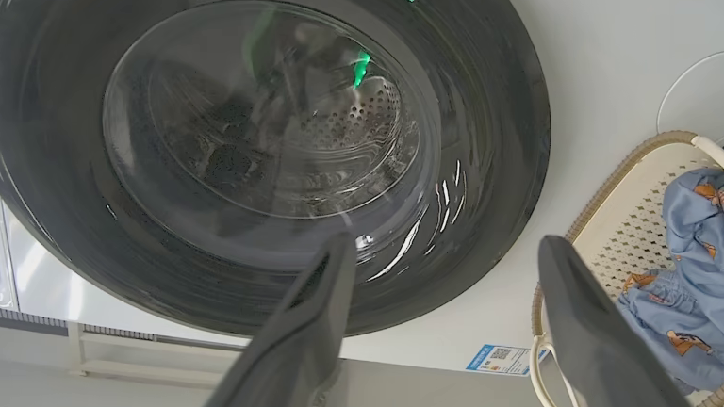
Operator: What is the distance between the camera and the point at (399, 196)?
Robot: ~501 millimetres
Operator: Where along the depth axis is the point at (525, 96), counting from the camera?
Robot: ~351 millimetres
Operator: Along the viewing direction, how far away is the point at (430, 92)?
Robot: ~395 millimetres
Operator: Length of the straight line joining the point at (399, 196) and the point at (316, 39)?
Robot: ~184 millimetres
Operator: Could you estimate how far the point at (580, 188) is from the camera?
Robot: ~466 millimetres
